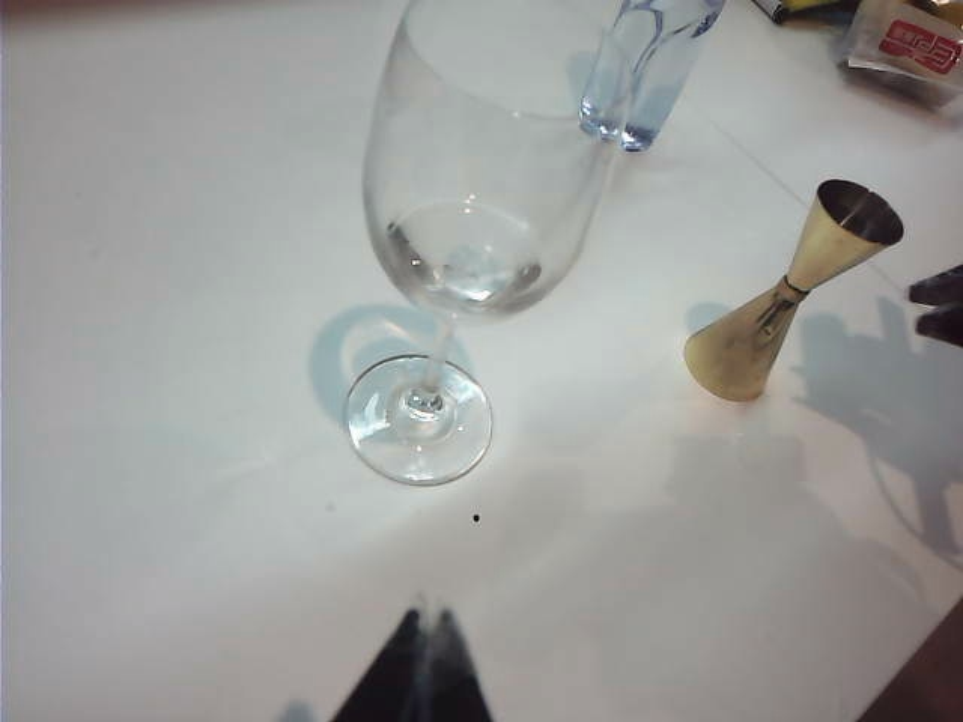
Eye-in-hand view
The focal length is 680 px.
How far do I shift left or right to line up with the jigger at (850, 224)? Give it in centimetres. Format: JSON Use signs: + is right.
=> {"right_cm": 17.4}
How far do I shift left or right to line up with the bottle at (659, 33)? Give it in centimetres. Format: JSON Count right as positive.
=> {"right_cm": 11.2}
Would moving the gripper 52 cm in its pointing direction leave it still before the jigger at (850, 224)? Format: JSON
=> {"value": false}
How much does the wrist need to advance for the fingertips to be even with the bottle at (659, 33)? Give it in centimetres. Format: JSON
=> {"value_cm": 42.7}
